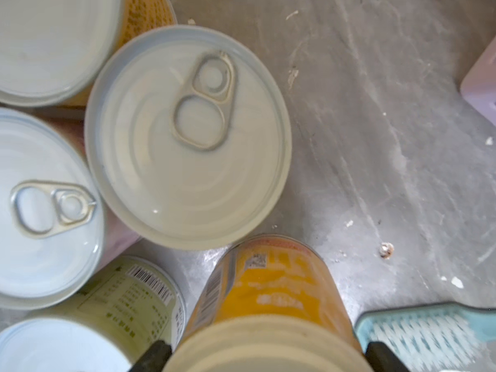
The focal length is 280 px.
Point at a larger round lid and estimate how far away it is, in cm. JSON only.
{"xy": [188, 129], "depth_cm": 10.1}
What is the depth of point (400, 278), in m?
0.176
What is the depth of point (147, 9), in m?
0.111
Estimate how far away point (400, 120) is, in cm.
15.7
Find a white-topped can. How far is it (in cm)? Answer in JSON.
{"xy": [6, 208], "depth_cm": 10.8}
